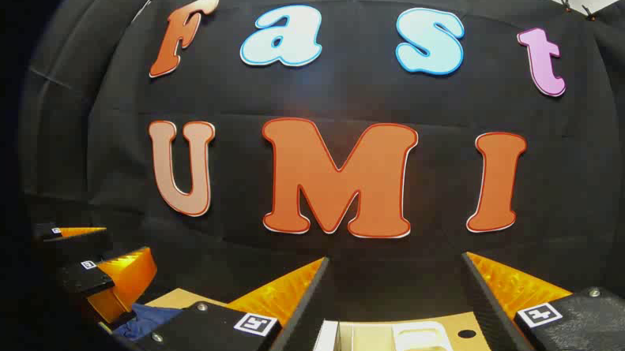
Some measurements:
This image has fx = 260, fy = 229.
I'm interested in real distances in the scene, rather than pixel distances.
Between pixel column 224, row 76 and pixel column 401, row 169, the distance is 51.0 centimetres.
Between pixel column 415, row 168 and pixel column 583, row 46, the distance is 85.6 centimetres.
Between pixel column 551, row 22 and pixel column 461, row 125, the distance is 63.0 centimetres.
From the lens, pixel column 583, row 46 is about 40.8 centimetres away.
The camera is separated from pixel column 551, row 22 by 43.2 centimetres.
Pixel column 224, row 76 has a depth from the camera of 60.3 centimetres.
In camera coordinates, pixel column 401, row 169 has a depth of 52.3 centimetres.
